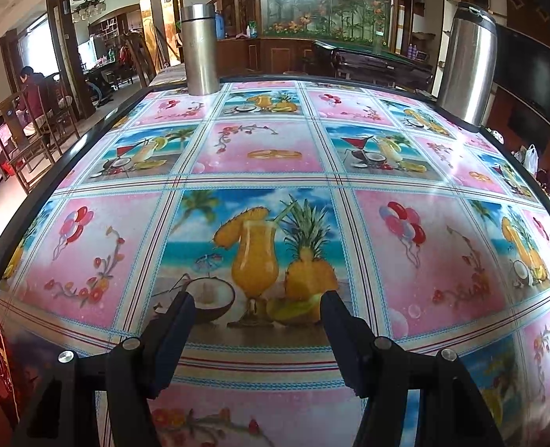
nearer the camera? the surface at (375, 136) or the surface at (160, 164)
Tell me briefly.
Going with the surface at (160, 164).
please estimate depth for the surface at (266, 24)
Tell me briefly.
Estimated at 2261 mm.
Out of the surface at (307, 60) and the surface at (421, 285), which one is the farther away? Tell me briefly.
Probably the surface at (307, 60).
